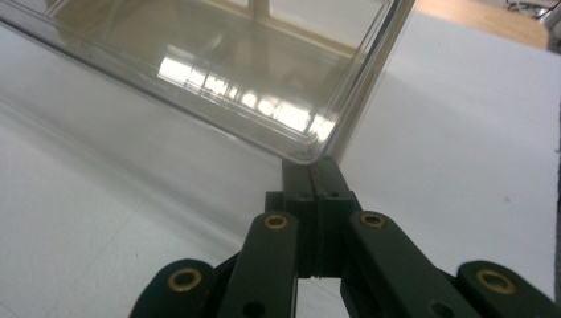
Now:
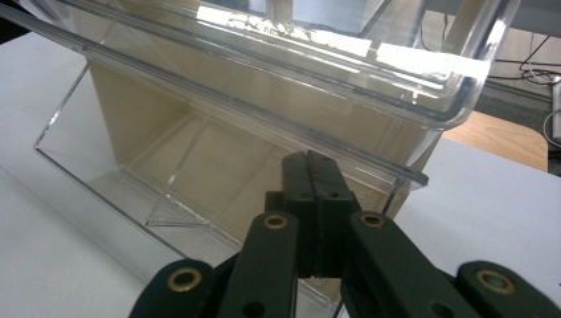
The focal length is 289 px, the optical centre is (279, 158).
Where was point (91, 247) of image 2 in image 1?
[38, 127]
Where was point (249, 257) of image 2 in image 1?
on the gripper
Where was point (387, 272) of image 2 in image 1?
on the gripper
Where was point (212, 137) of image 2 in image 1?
[179, 16]
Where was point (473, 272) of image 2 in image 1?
on the gripper
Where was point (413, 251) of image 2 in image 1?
on the gripper
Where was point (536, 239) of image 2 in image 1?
[535, 111]
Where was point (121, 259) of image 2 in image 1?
[75, 137]
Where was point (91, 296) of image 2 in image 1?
[42, 174]
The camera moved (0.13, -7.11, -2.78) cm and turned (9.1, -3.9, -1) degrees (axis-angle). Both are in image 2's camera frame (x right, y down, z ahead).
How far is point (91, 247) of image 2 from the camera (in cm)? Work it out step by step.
Match in image 1: (38, 127)
Lens distortion: small
With the camera's turn undone = (38, 127) rotated by (-9.1, 3.9, 1) degrees = (71, 170)
Parallax in y = 170 - 247 = -77 px
Pixels from centre = 170 - 158 = 12 px
Depth = (focal length * move down - pixels from centre * move ahead) / parallax = (289 * (-7.11) - 12 * (-2.78)) / (-77) = (-2054.79 - (-33.36)) / (-77) = -2021.43 / (-77) = 26.3 cm
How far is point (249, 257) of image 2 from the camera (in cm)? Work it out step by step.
Match in image 1: it moves with the camera, so can't triangulate
Estimated depth: about 6.1 cm
